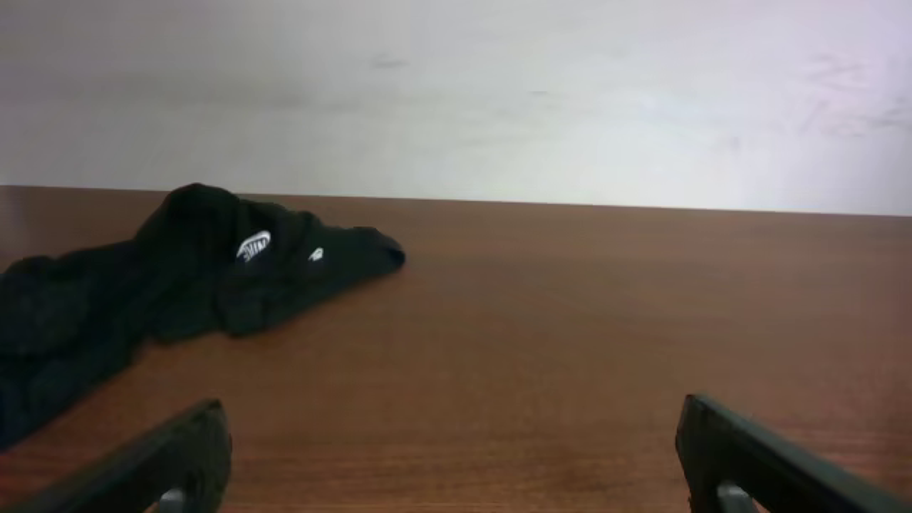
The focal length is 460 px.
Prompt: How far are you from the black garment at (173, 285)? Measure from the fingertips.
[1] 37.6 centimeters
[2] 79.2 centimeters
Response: 1

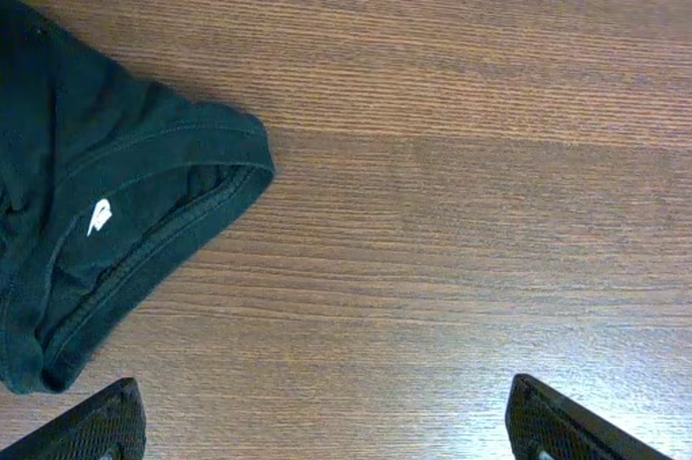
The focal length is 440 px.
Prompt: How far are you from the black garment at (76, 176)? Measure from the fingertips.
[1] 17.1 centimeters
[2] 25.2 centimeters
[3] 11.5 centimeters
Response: 1

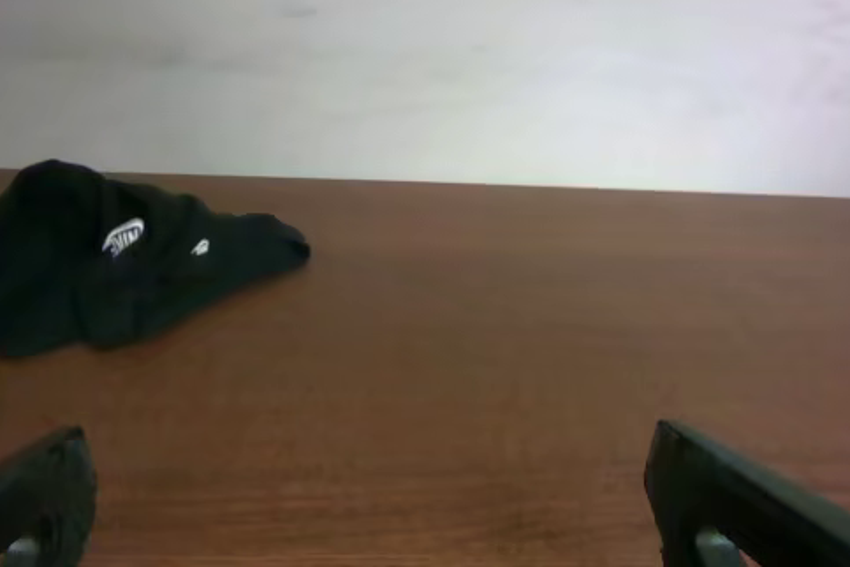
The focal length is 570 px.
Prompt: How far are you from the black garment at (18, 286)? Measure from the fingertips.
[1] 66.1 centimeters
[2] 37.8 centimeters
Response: 2

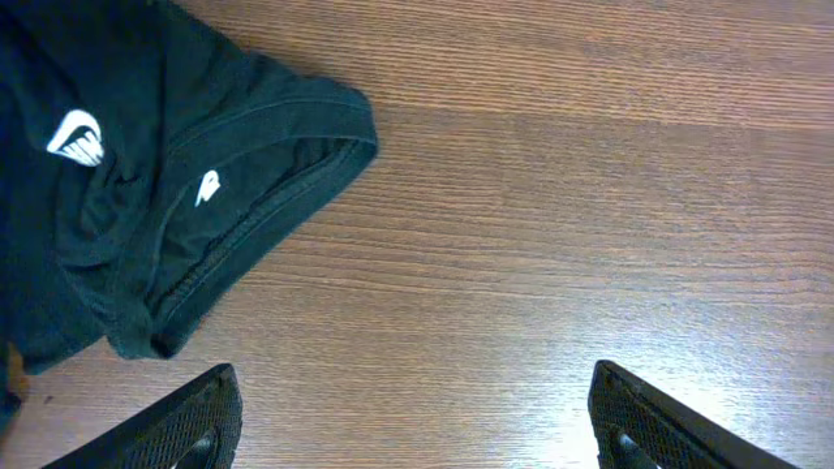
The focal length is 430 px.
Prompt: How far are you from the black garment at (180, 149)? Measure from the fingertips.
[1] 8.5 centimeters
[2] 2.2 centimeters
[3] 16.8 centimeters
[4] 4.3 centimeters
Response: 3

